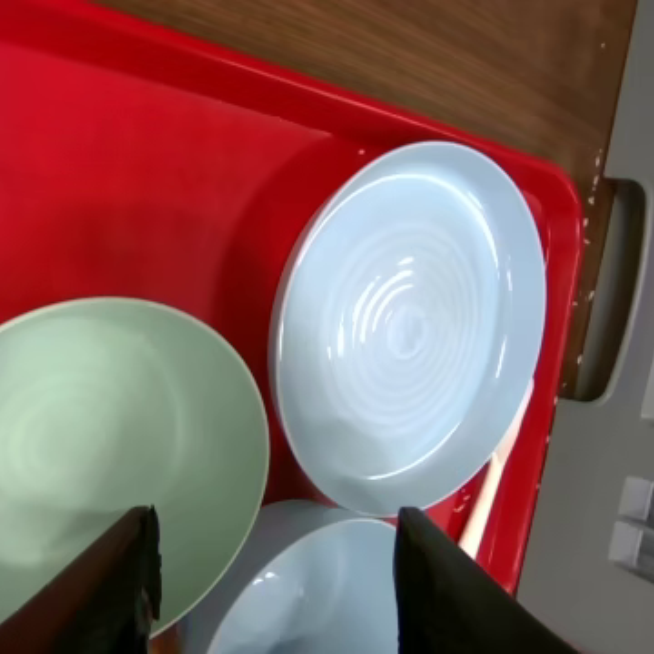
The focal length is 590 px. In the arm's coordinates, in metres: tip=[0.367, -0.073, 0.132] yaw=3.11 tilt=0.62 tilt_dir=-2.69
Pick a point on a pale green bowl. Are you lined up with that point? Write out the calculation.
Pale green bowl: pixel (88, 418)
Going straight down, the gripper lands at: (68, 361)
Gap right in the picture ≈ 0.007 m
Gap up in the picture ≈ -0.023 m
Picture right, in the arm's axes = (cos(yaw), sin(yaw)) = (cos(3.11), sin(3.11)) = (-1.000, 0.032)
Picture up, in the arm's axes = (-sin(yaw), cos(yaw)) = (-0.032, -1.000)
Move = gap right · picture right + gap up · picture up = 0.007 · (-1.000, 0.032) + (-0.023) · (-0.032, -1.000) = (-0.006, 0.023) m
Target = tip + move = (0.367, -0.073) + (-0.006, 0.023) = (0.361, -0.050) m
Distance to move = √((-0.006)² + 0.023²) = 0.024 m
Lined up (within 0.02 m)? 0.024 ≥ 0.02, so no
